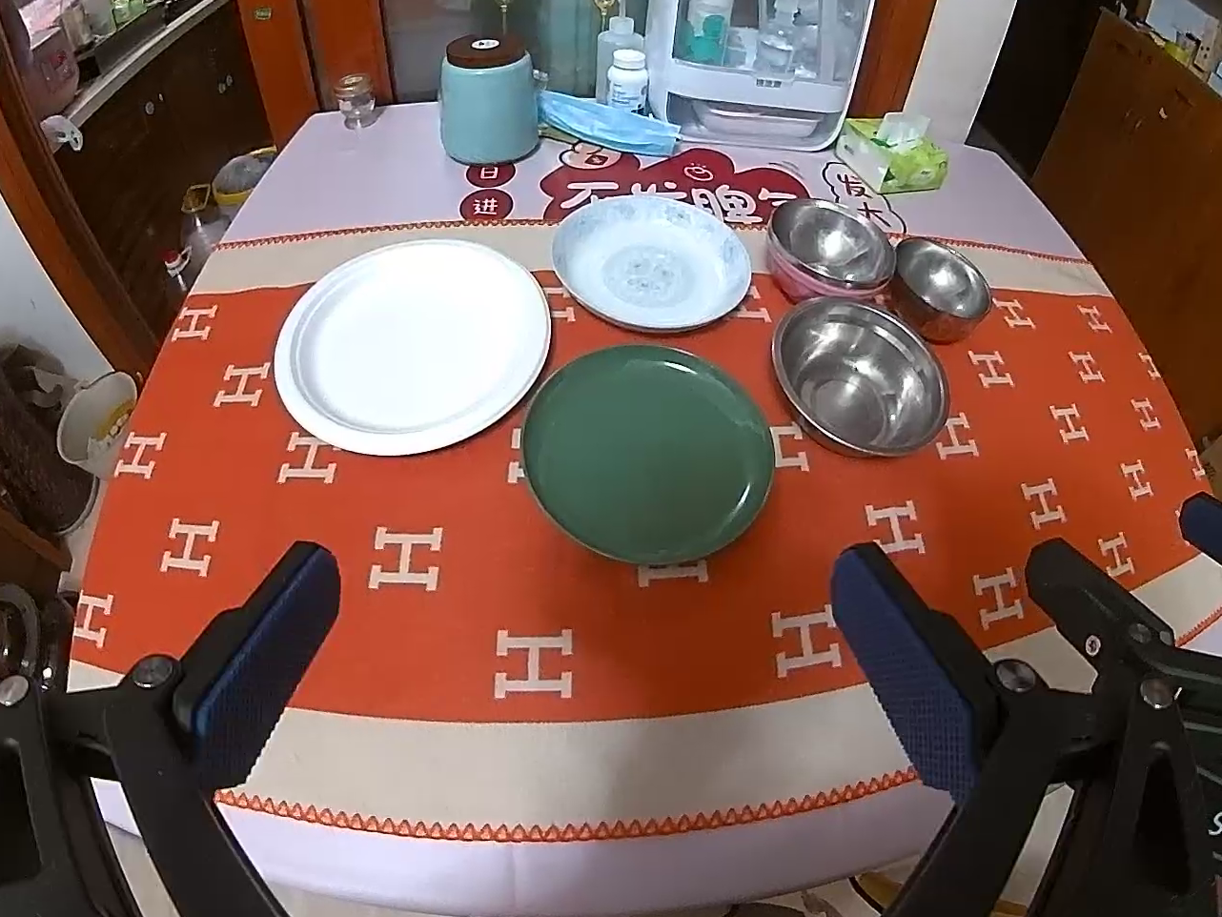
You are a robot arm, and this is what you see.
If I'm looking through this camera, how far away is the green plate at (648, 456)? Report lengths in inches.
16.1 in
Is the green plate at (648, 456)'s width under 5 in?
No
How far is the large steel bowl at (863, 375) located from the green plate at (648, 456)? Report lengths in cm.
20.5 cm
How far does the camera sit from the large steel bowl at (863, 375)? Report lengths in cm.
45.5 cm
